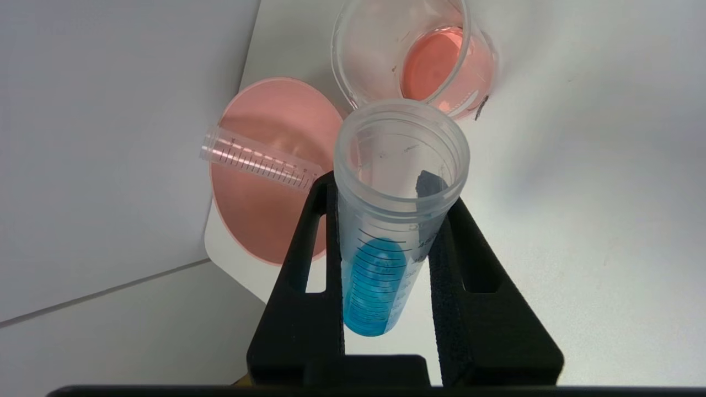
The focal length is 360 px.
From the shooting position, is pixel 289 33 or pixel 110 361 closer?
pixel 289 33

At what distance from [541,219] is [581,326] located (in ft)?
0.268

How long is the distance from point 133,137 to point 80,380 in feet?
0.941

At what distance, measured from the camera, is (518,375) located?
0.064 m

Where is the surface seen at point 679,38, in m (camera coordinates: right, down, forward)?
(0.200, -0.095, 0.214)

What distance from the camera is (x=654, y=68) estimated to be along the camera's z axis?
221 mm

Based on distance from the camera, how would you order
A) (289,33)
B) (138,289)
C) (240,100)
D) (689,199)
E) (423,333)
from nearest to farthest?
(689,199), (240,100), (423,333), (289,33), (138,289)

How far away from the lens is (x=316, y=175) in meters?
0.318

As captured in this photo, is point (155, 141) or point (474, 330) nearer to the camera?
point (474, 330)

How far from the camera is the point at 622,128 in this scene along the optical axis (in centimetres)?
23.2

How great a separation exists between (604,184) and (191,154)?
0.369m

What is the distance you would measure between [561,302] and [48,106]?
401 millimetres

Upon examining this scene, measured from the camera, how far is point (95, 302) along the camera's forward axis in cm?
35.7

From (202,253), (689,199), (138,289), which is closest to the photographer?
(689,199)

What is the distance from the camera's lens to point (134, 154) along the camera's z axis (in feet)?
1.059

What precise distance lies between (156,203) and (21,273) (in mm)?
117

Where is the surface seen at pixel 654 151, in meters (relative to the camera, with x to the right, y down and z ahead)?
(0.195, -0.028, 0.225)

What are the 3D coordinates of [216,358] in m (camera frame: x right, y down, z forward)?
(-0.238, 0.292, 0.633)

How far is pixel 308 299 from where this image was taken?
3.09 inches

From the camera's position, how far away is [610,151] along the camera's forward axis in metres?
0.237

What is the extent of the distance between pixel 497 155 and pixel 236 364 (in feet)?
2.221

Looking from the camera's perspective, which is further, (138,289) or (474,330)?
(138,289)

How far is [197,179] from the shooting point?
397mm
